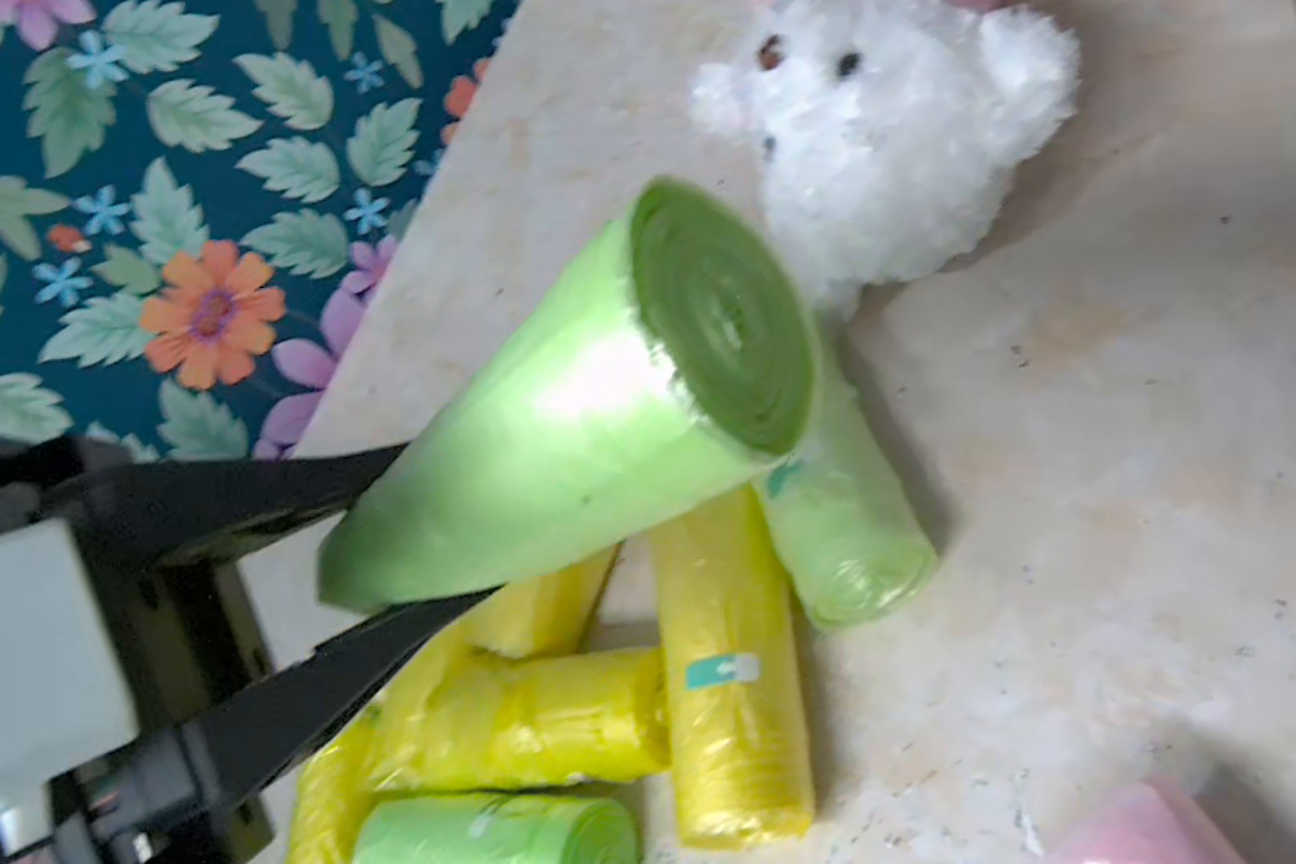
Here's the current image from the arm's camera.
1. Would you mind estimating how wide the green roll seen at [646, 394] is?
about 4.1 centimetres
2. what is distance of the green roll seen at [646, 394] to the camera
about 15.1 centimetres
